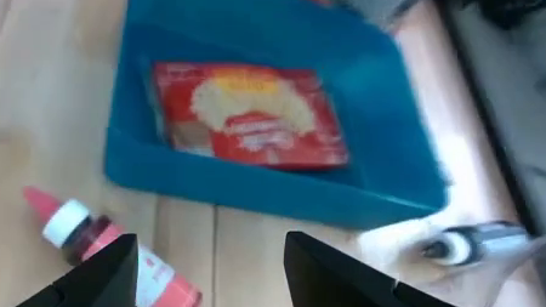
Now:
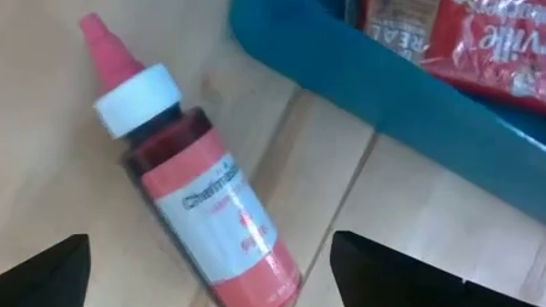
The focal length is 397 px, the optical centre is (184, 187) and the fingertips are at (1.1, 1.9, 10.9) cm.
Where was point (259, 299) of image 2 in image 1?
out of view
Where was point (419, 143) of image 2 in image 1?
[243, 204]
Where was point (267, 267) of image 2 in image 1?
[174, 288]
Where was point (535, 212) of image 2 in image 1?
[332, 221]
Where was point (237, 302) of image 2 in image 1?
out of view
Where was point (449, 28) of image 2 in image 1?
[220, 142]
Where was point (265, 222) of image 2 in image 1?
[164, 264]
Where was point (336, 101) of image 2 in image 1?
[183, 195]
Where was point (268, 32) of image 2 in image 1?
[126, 165]
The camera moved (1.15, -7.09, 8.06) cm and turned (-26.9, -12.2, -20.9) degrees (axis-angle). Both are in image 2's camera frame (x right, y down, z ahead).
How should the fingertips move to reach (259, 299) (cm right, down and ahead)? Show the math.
In image 1: out of view, so can't triangulate
Depth ≈ 13.6 cm
Right of the camera = (x − centre x) × depth / focal length = (259 − 184) × 13.6 / 397 = 2.6 cm
Down from the camera = (y − centre y) × depth / focal length = (299 − 187) × 13.6 / 397 = 3.8 cm
Offset = (right, down, depth) − fingertips = (2.6, 3.8, 13.6) − (1.1, 1.9, 10.9) = (1.5, 1.9, 2.7) cm
Between the fingers? no
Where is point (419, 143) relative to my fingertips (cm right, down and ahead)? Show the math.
In image 1: (243, 204)
Lens distortion: small
With the camera's turn undone = (243, 204) rotated by (26.9, 12.2, 20.9) degrees = (368, 47)
Parallax in y = 47 − 143 = -96 px
Pixels from centre = 47 − 187 = -140 px
Depth = (focal length × move down − pixels from centre × move ahead) / parallax = (397 × (-7.09) − (-140) × 8.06) / (-96) = (-2814.73 − (-1128.4)) / (-96) = -1686.33 / (-96) = 17.6 cm
Right of the camera ≈ 10.6 cm
Down from the camera ≈ -2.0 cm
Offset = (right, down, depth) − fingertips = (10.6, -2.0, 17.6) − (1.1, 1.9, 10.9) = (9.5, -3.9, 6.7) cm
Between the fingers? no
